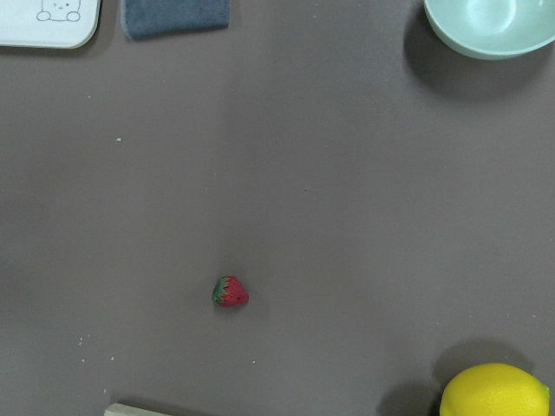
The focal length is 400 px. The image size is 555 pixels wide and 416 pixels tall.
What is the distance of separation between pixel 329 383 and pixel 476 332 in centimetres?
15.1

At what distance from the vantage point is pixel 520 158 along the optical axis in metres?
0.379

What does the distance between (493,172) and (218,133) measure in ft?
0.922

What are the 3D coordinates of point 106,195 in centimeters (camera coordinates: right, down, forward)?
(-19.8, -1.3, 46.1)

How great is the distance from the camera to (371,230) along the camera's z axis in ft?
1.324

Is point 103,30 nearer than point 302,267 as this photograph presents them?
No

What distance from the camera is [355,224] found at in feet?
1.334

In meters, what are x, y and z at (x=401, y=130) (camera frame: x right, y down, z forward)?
(0.122, -0.076, 0.401)

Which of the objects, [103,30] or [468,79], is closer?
[468,79]

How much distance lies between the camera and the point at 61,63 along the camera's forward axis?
1.565ft

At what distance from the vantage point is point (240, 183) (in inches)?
16.97

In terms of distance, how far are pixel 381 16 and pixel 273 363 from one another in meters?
0.374

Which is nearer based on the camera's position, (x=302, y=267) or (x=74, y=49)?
(x=302, y=267)

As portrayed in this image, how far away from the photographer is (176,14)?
44.2 centimetres

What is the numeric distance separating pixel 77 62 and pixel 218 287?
314 millimetres

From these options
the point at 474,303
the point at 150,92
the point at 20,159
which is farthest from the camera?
the point at 20,159

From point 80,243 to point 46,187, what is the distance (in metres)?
0.080

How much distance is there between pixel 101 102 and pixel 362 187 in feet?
1.025

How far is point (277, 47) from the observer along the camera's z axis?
0.427 meters

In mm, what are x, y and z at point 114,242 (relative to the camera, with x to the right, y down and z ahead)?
(-187, 41, 458)

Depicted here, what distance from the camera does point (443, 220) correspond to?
391 millimetres

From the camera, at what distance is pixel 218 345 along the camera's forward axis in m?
0.431

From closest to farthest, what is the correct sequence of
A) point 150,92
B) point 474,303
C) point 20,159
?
point 474,303 < point 150,92 < point 20,159
